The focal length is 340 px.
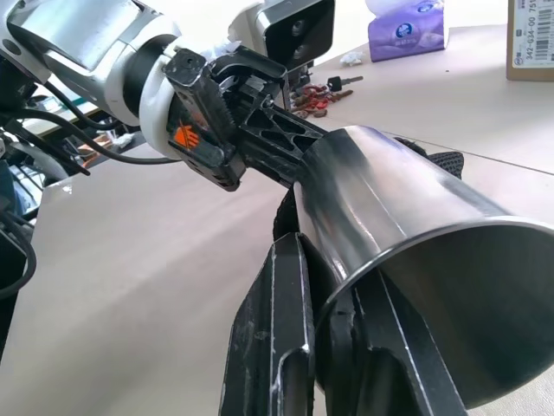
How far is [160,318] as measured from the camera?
0.745 ft

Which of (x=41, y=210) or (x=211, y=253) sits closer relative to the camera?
(x=211, y=253)

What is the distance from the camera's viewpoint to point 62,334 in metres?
0.245

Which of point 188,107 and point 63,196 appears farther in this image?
point 63,196

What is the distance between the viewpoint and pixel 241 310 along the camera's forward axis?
0.221ft

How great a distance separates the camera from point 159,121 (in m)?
0.153

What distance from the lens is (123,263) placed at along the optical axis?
29.7 cm

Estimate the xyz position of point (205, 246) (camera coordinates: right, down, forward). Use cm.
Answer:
(-5.5, 3.2, 27.9)

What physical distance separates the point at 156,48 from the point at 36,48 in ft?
0.194

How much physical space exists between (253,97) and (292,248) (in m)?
0.094

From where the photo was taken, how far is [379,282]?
2.68 inches

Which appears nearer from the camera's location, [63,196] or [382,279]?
[382,279]

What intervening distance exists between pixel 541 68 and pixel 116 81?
0.369 metres

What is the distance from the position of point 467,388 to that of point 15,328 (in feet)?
1.036

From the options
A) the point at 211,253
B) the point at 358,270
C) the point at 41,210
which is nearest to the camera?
the point at 358,270

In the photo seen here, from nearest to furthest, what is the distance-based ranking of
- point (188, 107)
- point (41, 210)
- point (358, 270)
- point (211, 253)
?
point (358, 270) < point (188, 107) < point (211, 253) < point (41, 210)

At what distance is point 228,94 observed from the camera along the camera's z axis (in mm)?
152

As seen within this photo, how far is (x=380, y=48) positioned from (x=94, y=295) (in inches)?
20.42

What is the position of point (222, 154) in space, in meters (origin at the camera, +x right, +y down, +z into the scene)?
(-0.022, -0.023, 0.148)

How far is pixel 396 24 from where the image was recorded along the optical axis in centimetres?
50.6

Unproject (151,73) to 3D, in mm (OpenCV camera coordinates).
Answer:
(-54, -60, 151)

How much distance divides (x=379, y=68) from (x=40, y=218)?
538 mm

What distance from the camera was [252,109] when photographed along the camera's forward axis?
0.486 ft
